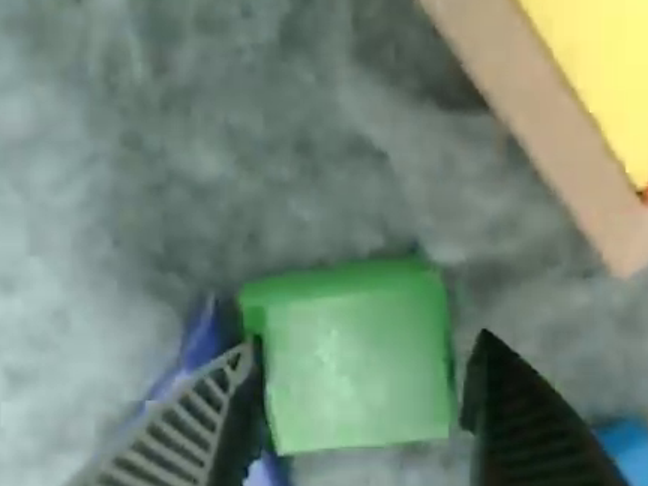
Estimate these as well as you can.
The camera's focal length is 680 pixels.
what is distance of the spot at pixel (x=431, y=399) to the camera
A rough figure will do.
The depth is 13 centimetres.
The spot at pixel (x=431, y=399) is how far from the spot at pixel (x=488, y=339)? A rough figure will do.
It comes to 2 centimetres.
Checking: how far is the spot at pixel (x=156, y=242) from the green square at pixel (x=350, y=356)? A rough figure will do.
I'd say 4 centimetres.
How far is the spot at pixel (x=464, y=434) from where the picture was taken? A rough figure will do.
Depth: 15 centimetres.
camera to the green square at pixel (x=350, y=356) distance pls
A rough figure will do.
The depth is 13 centimetres.
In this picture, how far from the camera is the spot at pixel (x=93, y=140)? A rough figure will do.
Roughly 11 centimetres.
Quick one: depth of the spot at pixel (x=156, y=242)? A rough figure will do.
It's 12 centimetres away.
